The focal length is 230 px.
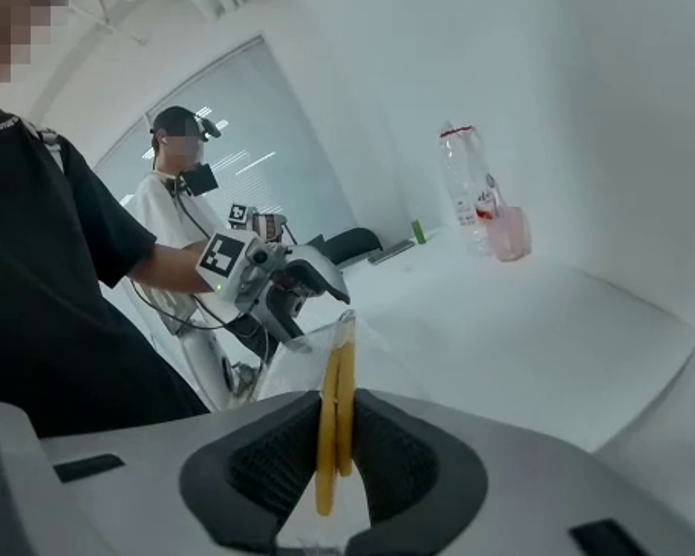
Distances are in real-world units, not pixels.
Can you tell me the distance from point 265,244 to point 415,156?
0.68 meters

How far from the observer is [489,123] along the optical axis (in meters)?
0.34

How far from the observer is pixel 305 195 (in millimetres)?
1511

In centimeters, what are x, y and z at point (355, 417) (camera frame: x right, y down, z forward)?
(0.4, 6.3, 9.5)

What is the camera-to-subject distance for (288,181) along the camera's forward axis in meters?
1.48

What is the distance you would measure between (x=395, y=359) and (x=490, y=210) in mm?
362

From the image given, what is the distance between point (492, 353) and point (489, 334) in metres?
0.04

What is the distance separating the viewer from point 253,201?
1.51m

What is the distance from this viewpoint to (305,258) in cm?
27.7

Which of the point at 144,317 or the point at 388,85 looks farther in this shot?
the point at 144,317

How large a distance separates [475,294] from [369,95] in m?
0.88

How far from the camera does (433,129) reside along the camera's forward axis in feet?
1.76

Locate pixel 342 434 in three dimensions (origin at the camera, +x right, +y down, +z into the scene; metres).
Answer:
(-0.002, 0.070, 0.093)

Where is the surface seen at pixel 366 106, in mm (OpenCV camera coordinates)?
(88, -756, 885)

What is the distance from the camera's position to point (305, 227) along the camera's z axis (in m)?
1.58

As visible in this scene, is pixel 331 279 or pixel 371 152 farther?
pixel 371 152

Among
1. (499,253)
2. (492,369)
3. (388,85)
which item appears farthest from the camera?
(388,85)

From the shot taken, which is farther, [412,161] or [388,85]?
[412,161]

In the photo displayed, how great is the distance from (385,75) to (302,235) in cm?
115.0

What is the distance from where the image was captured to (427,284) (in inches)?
19.71

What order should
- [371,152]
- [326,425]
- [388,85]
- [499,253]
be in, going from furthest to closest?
[371,152] → [388,85] → [499,253] → [326,425]

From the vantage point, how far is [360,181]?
1.44 meters

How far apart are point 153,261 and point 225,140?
4.827 ft
